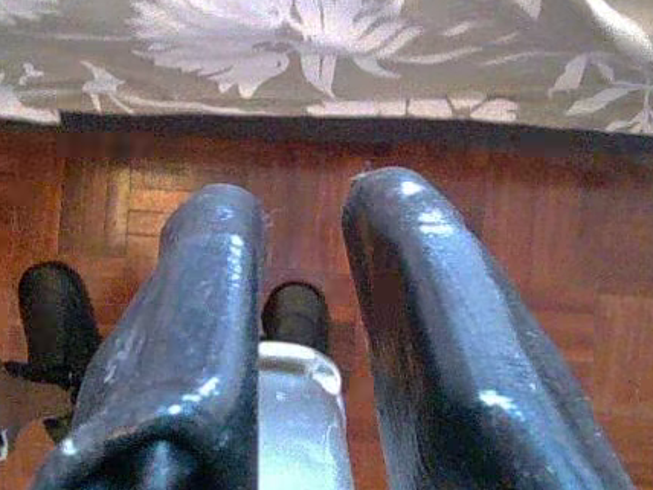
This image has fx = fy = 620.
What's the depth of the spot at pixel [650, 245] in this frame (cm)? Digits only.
69.6

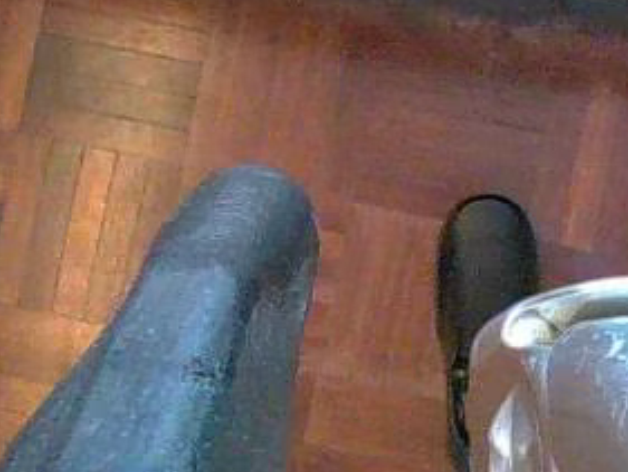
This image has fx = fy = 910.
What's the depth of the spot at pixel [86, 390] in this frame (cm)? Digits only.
6.6

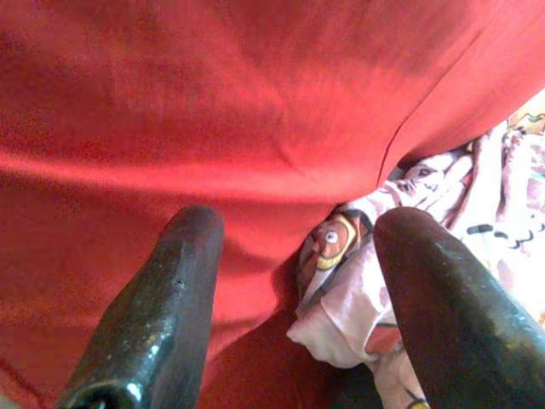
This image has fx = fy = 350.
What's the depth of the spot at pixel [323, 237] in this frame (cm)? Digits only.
34.9

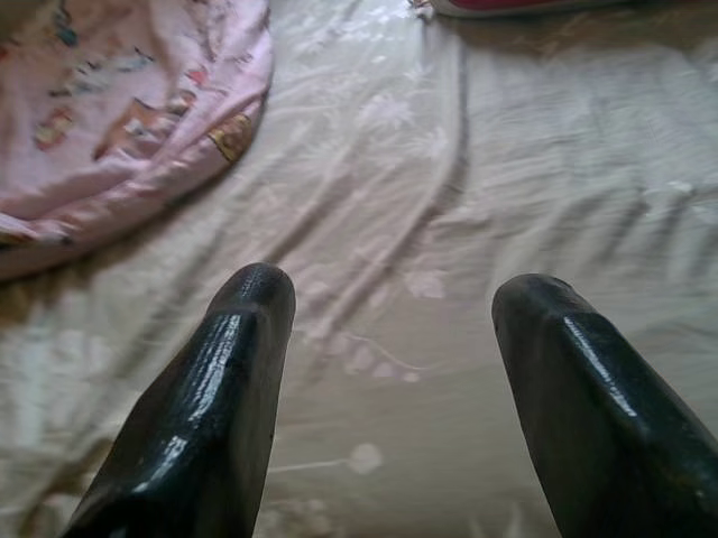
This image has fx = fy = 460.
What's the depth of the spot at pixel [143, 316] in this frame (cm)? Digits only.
42.3

